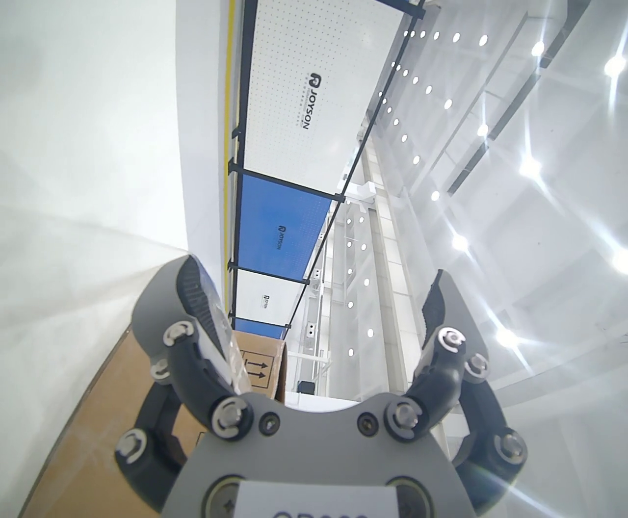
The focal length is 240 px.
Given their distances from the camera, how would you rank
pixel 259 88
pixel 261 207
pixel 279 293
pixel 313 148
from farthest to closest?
pixel 279 293
pixel 261 207
pixel 313 148
pixel 259 88

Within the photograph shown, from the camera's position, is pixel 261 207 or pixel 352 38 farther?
pixel 261 207

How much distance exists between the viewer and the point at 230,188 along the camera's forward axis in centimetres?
242.6

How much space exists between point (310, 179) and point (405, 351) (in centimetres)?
711.5

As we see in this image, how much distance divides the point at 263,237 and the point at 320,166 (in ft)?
3.79

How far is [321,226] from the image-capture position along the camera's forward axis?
106.53 inches

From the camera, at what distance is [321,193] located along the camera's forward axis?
2.40 metres

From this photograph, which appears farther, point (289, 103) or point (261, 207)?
point (261, 207)

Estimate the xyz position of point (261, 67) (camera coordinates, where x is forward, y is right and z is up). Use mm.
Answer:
(1685, -447, 1426)

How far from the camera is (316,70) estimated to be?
1.67m

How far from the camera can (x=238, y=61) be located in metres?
1.71

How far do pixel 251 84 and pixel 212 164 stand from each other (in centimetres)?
69.1

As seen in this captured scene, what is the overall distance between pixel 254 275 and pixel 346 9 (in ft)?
9.79

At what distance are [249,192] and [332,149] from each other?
0.97 meters

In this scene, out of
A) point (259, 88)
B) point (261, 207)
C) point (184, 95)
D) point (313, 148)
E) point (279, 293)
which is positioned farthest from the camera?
point (279, 293)

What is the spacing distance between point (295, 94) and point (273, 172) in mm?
705

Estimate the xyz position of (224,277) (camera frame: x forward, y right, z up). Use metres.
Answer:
(3.197, -1.321, -0.257)

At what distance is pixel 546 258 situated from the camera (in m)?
5.87

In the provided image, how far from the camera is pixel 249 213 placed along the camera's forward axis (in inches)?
104.69

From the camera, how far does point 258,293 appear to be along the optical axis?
3752mm

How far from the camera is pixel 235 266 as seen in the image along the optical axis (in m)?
3.32

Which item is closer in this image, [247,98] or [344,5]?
[344,5]

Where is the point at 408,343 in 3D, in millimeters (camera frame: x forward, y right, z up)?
(7761, 2939, -2837)
